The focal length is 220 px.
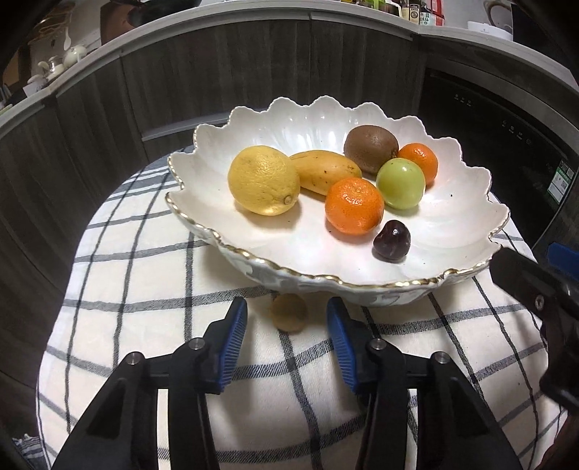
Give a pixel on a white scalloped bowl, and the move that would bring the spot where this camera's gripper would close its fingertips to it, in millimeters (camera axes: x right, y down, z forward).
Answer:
(470, 181), offset (181, -97, 25)

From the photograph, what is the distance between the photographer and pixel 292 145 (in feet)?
0.85

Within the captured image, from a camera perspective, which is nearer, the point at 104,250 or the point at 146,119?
the point at 104,250

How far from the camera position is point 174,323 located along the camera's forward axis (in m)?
0.13

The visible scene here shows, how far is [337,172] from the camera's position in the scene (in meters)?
0.18

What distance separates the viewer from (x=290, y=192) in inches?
6.23

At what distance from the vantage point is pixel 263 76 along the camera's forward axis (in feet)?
1.76

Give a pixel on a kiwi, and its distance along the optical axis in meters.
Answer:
(370, 147), 0.203 meters

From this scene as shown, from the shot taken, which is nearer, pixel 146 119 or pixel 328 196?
pixel 328 196

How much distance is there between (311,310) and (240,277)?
0.06 meters

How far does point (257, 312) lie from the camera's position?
0.461 feet

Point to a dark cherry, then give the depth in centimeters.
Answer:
(392, 239), 14.3 centimeters

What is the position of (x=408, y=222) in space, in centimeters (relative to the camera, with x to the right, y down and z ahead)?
(11.2, -2.1, 18.4)

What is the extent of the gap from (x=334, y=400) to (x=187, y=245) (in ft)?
0.53

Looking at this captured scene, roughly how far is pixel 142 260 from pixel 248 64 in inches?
25.35

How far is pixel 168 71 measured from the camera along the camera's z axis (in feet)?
1.50

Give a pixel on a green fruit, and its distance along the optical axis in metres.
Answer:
[400, 183], 0.169 metres

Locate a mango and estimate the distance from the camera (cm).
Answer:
(324, 172), 18.0 cm

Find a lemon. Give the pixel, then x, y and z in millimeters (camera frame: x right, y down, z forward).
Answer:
(263, 180), at (-16, -45, 151)

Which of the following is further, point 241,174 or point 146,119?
point 146,119

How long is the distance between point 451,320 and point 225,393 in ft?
0.53

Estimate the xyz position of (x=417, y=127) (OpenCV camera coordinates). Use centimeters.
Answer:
(16.3, -14.6, 21.5)

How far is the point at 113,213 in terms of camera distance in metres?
0.22
